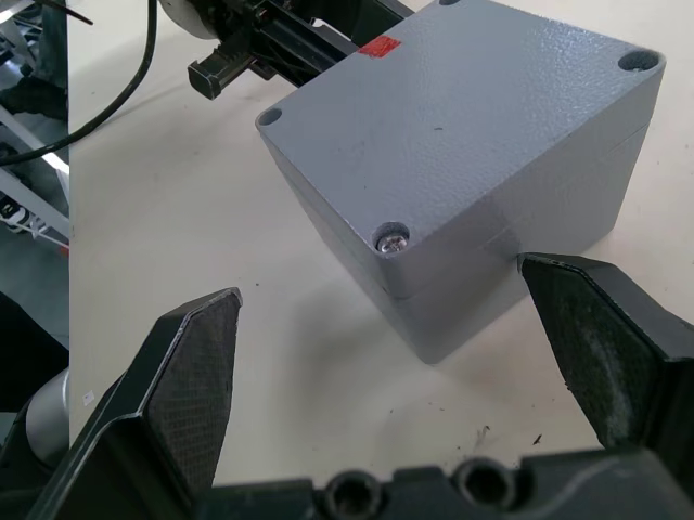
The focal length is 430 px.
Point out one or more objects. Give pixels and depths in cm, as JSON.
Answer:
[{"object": "lid", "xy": [455, 119], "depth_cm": 9.6}]

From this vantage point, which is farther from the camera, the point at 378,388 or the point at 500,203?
the point at 378,388

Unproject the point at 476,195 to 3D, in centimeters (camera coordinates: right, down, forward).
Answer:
(2.5, -1.2, 8.3)

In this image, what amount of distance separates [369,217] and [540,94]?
47 mm

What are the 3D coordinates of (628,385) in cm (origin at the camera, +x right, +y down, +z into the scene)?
(4.4, 2.0, 6.5)

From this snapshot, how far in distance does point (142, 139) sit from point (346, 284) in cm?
17.7

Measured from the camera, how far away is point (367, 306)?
5.58 inches

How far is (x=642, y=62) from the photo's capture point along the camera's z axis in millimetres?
89

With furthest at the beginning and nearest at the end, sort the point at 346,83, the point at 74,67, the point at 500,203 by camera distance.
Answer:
the point at 74,67 → the point at 346,83 → the point at 500,203

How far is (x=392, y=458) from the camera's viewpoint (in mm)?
113

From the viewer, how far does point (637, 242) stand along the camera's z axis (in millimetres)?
127

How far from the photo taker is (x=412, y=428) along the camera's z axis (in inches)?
4.55

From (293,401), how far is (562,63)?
115 mm

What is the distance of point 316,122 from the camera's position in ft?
0.370

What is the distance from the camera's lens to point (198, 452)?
0.072 m

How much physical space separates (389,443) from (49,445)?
295 millimetres

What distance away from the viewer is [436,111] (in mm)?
100

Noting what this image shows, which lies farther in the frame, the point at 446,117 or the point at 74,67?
the point at 74,67
